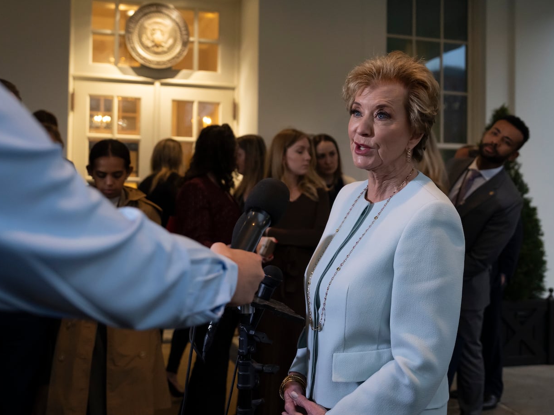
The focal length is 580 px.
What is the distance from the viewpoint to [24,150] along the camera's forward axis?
2.09 feet

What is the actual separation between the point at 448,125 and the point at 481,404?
391 centimetres

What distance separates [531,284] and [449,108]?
7.76 ft

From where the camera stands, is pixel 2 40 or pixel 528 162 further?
pixel 528 162

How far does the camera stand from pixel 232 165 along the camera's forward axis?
340cm

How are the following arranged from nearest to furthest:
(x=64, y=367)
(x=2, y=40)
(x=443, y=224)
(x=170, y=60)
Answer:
(x=443, y=224) < (x=64, y=367) < (x=2, y=40) < (x=170, y=60)

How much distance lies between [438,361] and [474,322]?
225 centimetres

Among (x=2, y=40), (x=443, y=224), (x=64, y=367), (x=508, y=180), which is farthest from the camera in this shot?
(x=2, y=40)

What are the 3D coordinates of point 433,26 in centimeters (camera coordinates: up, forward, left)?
(204, 644, -175)

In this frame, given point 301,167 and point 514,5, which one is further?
point 514,5

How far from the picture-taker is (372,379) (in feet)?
4.58

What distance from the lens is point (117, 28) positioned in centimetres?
596

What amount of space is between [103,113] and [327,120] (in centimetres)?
229

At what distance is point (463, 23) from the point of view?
6.54 meters

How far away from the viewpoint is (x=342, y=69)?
5898 mm

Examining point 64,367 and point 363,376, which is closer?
point 363,376

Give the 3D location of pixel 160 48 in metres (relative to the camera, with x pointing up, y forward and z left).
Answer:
(1.62, 5.98, 1.19)

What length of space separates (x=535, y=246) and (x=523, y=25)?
8.68ft

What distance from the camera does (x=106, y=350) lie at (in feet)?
8.49

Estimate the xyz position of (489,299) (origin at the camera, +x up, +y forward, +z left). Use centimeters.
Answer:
(-59, 366, -135)

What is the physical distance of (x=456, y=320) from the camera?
140 cm

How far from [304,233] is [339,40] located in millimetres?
3150

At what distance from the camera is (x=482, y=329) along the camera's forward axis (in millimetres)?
4118
